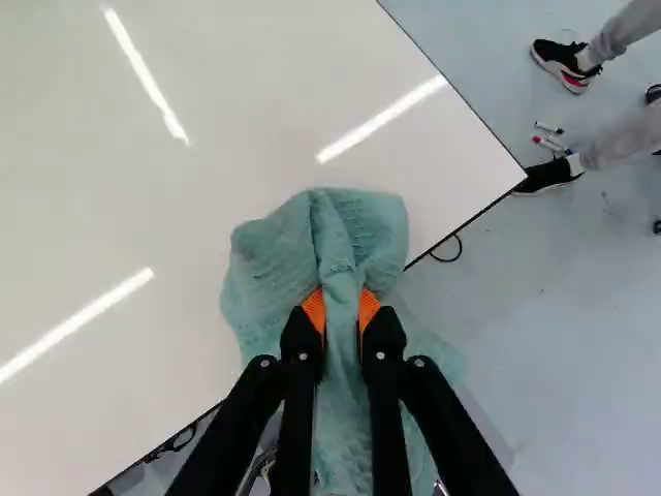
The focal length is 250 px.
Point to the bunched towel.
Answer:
(336, 243)

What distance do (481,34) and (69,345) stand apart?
5.561 feet

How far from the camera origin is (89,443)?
0.195 m

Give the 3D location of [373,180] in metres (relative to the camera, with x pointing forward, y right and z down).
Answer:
(0.221, 0.030, -0.069)

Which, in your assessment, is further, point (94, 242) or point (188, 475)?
point (94, 242)

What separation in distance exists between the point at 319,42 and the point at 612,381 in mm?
1491

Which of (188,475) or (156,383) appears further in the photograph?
(156,383)

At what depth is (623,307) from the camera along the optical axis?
0.970 meters

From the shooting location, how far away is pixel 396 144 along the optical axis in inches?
8.85

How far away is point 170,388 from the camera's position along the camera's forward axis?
7.92 inches

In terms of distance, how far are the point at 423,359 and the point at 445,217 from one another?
13.6 cm

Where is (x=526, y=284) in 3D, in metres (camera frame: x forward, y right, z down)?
(0.984, 0.746, 0.110)

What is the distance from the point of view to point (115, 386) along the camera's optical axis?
0.658ft

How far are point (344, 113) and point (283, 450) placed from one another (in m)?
0.248

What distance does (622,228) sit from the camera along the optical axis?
39.59 inches

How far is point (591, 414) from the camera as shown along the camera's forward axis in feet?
3.066

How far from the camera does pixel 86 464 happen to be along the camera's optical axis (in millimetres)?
192

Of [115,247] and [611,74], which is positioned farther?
[611,74]
